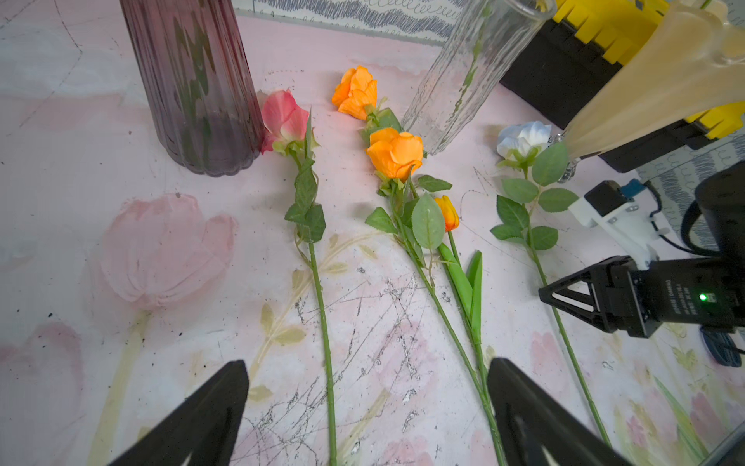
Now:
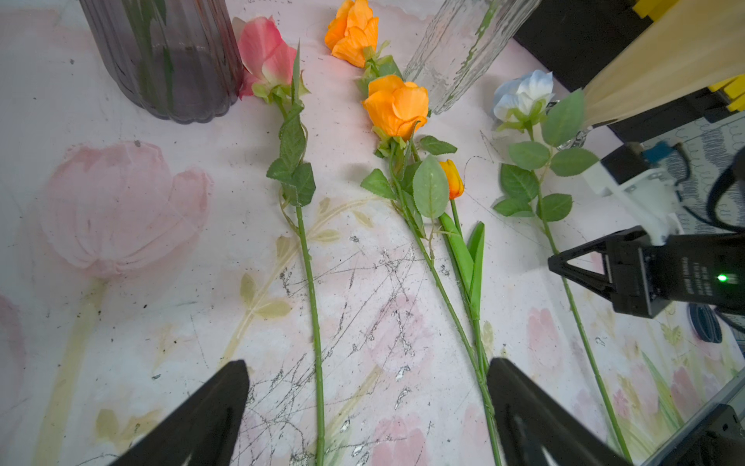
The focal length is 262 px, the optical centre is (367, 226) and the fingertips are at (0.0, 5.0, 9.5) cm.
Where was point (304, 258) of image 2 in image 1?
[316, 288]
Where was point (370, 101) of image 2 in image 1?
[372, 149]
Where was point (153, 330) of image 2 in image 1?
[187, 355]
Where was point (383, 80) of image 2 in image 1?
[382, 132]
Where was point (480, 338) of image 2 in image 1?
[483, 362]
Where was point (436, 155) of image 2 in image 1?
[432, 192]
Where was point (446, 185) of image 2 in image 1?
[442, 219]
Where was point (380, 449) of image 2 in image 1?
out of view
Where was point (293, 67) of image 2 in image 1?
[306, 125]
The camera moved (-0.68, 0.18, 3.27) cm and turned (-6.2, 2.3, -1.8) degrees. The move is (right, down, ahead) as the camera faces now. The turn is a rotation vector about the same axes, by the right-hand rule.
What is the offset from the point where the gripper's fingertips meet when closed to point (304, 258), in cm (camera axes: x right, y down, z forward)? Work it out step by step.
In image 1: (316, 288)
Lens distortion: small
Without the rotation = (316, 288) rotated by (6.2, -2.3, 1.8) degrees = (305, 257)
Parallax in x = 305 - 304 = 1 px, too small to triangulate
Estimated depth ≈ 24.4 cm
Right of the camera ≈ -5.9 cm
Down from the camera ≈ 2.7 cm
From the fingertips = (right, down, depth) - fingertips = (-5.9, 2.7, 24.4) - (0.0, 5.0, 9.5) = (-5.9, -2.3, 14.9) cm
Between the fingers? no
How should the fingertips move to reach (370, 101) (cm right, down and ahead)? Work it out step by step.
In image 1: (372, 149)
Lens distortion: small, but non-square pixels can throw off triangulation
Estimated depth ≈ 27.4 cm
Right of the camera ≈ 0.4 cm
Down from the camera ≈ -12.3 cm
From the fingertips = (right, down, depth) - fingertips = (0.4, -12.3, 27.4) - (0.0, 5.0, 9.5) = (0.4, -17.3, 17.9) cm
Between the fingers? no
